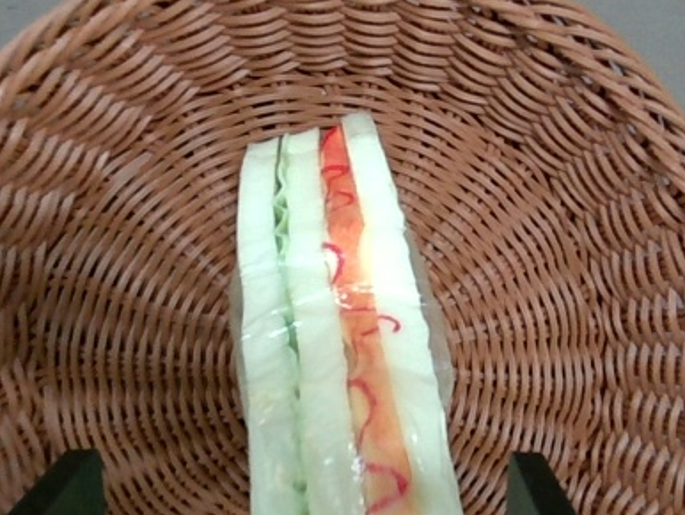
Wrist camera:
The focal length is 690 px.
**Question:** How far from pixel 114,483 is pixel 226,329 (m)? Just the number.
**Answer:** 0.072

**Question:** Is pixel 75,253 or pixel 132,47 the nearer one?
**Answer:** pixel 132,47

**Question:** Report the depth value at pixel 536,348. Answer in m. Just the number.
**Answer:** 0.268

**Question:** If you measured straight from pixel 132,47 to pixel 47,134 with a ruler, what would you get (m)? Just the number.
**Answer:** 0.041

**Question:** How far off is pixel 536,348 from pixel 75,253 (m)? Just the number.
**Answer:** 0.179

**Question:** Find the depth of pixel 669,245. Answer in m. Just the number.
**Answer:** 0.236

